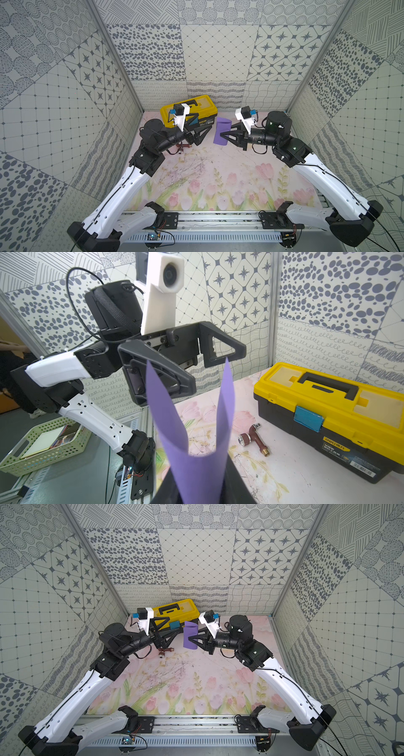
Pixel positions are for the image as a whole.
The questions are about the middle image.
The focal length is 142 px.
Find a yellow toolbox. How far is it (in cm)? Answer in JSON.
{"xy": [328, 409], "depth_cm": 36.3}
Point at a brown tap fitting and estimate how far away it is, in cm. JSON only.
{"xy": [253, 439], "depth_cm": 51.2}
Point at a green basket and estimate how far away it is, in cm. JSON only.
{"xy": [43, 448], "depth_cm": 64.9}
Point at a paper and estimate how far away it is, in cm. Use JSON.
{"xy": [197, 459], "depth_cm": 4.7}
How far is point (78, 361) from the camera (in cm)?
27.3
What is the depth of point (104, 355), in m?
0.23
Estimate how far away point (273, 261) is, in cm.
62.7
